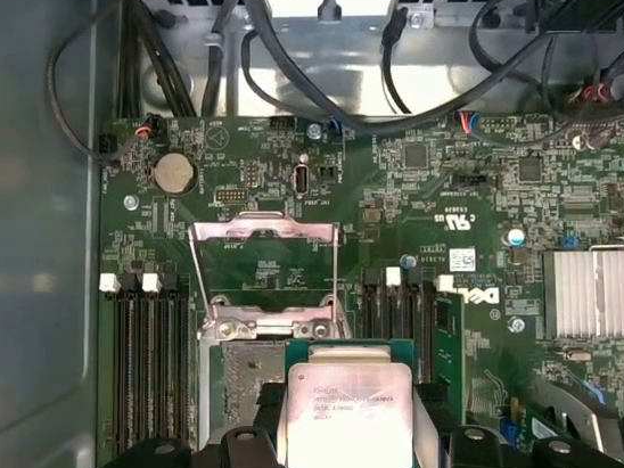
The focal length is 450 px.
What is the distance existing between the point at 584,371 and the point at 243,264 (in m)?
0.18

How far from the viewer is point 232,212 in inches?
9.10

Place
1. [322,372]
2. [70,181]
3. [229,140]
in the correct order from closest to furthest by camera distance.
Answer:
[322,372] < [70,181] < [229,140]

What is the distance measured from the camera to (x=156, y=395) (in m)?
0.23

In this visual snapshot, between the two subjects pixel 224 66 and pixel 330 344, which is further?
pixel 224 66

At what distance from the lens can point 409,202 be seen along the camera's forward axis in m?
0.23

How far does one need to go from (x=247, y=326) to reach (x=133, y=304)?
0.06 metres

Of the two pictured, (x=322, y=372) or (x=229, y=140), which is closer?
(x=322, y=372)

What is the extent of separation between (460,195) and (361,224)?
53 mm

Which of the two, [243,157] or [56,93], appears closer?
[56,93]

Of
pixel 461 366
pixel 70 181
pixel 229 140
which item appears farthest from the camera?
pixel 229 140

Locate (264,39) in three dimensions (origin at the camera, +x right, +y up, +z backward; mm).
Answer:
(-18, 73, -169)

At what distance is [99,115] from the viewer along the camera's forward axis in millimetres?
234

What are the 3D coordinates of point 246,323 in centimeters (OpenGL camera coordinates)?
(-3.2, -4.4, -22.4)

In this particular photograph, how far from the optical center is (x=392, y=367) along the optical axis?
155 mm

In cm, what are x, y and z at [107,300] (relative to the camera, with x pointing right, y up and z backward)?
(-9.9, -3.2, -22.1)

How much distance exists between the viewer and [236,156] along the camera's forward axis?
23.2 cm

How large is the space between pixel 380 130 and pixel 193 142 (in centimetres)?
9.6

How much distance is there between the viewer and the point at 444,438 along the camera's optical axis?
0.368 feet

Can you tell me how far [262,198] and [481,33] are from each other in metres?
0.15

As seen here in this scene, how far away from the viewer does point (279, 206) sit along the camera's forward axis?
230 millimetres

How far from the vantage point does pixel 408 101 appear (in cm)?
24.3

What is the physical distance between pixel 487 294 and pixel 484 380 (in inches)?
1.69
